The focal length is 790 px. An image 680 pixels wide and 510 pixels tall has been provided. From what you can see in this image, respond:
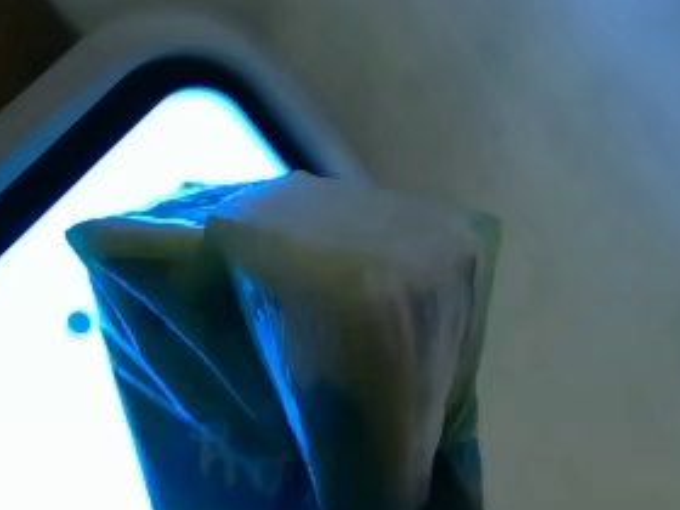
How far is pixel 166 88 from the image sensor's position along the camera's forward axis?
0.12 metres

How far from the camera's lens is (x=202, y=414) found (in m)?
0.10

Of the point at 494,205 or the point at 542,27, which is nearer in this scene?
the point at 542,27

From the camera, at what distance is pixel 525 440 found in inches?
9.70

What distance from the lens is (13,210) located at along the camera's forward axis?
108 millimetres

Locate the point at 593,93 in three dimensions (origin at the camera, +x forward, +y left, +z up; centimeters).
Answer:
(15.3, -5.0, 3.2)

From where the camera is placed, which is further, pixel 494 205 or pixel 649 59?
pixel 494 205

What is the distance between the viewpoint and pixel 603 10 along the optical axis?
141mm

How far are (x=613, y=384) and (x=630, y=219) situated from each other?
0.06 meters

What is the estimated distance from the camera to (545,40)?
0.15 m

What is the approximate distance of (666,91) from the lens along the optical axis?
147 millimetres

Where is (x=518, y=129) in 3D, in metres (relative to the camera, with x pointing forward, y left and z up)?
(0.167, -0.038, 0.027)

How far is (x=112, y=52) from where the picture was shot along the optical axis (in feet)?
0.38

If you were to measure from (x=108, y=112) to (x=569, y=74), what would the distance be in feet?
0.29

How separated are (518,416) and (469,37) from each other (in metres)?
0.13

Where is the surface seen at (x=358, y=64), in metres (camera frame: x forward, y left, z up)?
(0.173, -0.004, 0.042)

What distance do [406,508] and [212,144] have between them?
70 millimetres

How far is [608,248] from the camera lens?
179mm

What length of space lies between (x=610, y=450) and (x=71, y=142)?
0.598ft
